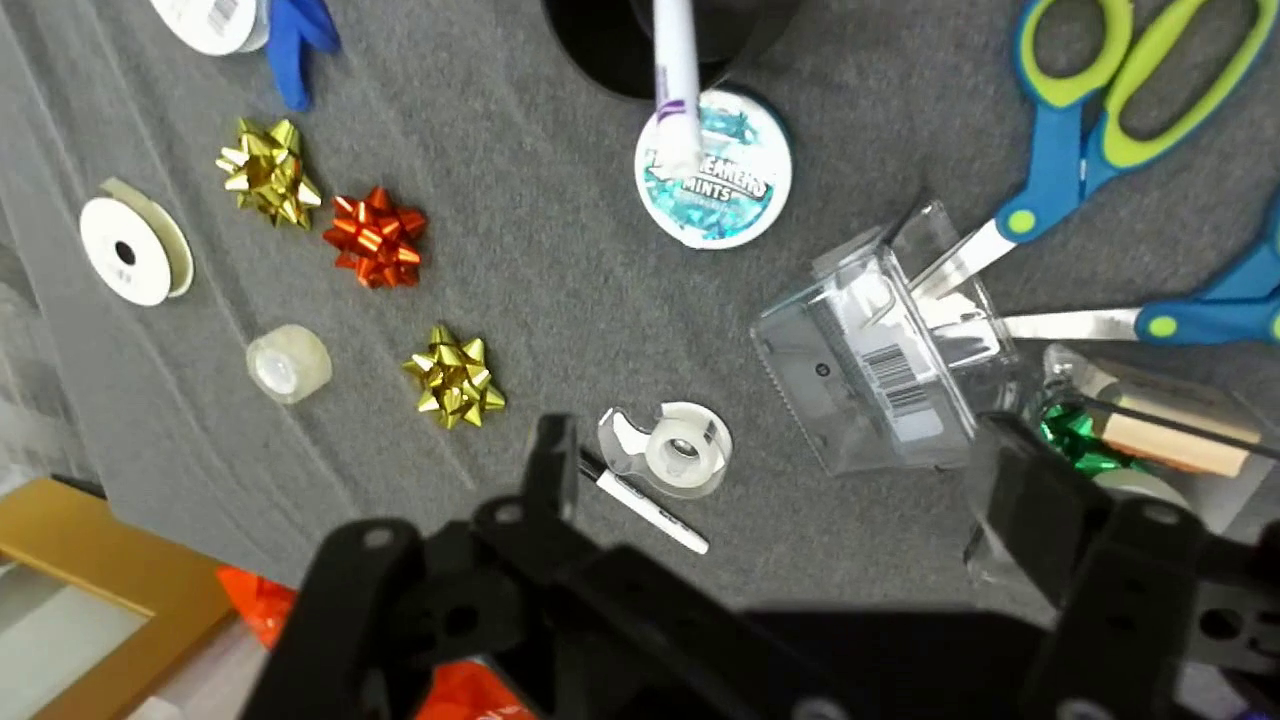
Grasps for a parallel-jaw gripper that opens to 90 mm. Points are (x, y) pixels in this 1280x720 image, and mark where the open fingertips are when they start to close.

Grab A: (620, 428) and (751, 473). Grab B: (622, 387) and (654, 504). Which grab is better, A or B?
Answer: A

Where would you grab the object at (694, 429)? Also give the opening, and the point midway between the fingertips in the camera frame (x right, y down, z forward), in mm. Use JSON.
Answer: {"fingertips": [[641, 419], [731, 477]], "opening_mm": 65, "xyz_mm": [27, 51, 444]}

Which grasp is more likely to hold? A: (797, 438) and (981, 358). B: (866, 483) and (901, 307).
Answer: A

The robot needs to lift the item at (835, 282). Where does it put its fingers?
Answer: [[780, 414], [966, 318]]

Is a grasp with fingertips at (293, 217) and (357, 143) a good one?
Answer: No

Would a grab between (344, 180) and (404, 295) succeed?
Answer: Yes

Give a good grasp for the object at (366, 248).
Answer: [[332, 262], [423, 216]]

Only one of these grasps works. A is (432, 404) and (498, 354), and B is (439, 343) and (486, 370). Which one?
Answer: A

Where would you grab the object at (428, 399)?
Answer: [[409, 326], [477, 439]]

